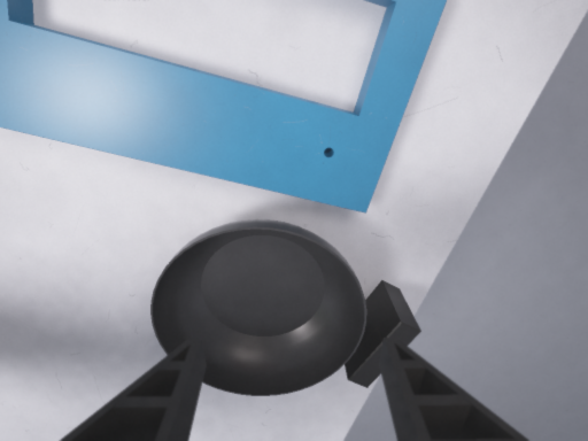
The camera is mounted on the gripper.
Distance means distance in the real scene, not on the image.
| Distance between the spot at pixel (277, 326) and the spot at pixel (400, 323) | 3.5 in |
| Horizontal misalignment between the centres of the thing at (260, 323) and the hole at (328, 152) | 4.1 in |
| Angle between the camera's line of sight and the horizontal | 65 deg |
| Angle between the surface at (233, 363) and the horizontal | 57 deg |
